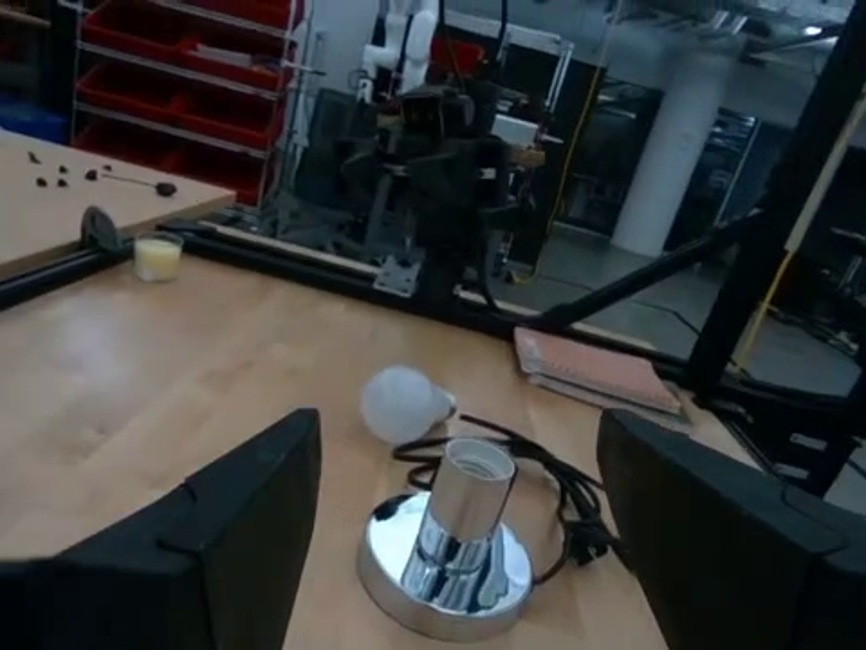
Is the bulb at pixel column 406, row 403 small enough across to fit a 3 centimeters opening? Nope
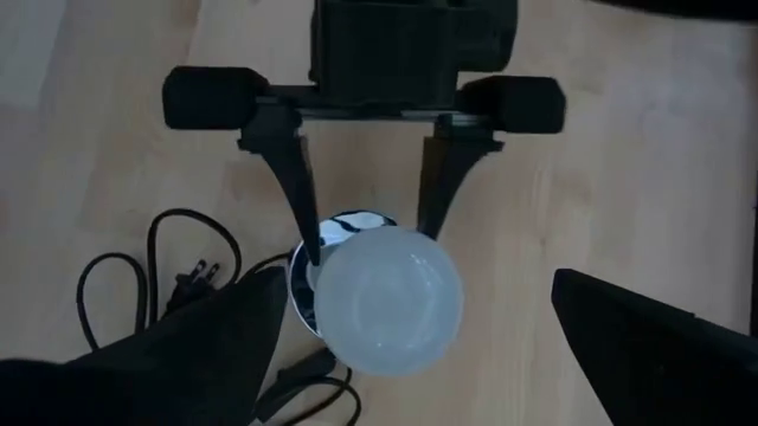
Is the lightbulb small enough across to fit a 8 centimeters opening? Yep
